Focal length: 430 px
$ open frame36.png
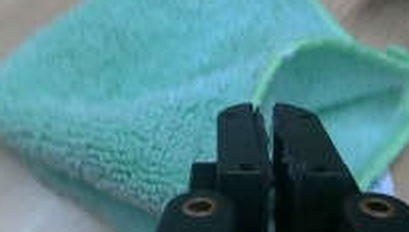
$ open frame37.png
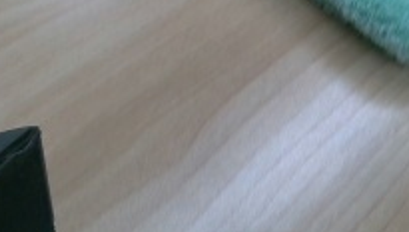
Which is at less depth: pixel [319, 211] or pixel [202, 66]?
pixel [319, 211]
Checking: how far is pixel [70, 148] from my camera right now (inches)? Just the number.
6.3
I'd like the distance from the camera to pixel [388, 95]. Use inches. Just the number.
6.2
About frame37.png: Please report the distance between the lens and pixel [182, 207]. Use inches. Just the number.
5.7
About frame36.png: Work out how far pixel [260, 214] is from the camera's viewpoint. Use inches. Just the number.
3.3
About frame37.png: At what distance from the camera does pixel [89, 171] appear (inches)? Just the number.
6.1
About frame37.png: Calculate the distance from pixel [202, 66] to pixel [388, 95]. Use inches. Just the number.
2.8
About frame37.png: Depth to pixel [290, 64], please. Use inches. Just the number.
6.7
